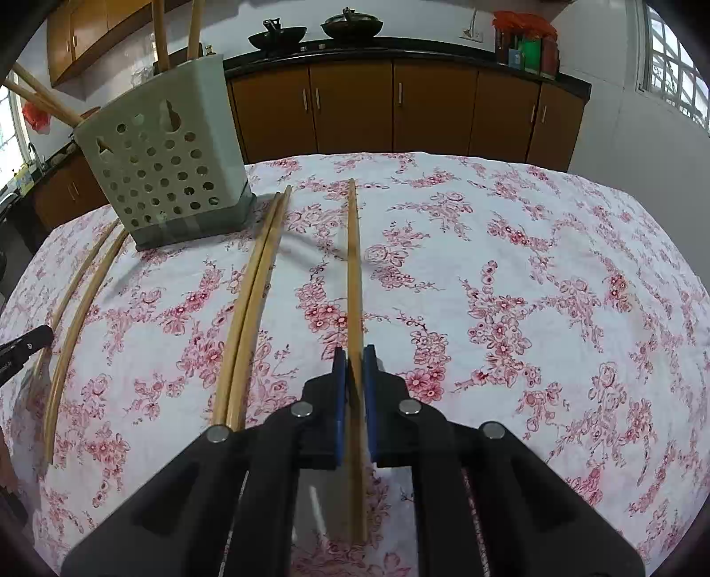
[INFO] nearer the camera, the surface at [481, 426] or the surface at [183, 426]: surface at [481, 426]
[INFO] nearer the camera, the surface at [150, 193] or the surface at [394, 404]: surface at [394, 404]
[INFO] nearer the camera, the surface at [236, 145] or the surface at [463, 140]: surface at [236, 145]
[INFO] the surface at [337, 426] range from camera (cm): 7.4
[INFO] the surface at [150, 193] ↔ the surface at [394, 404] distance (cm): 22.5
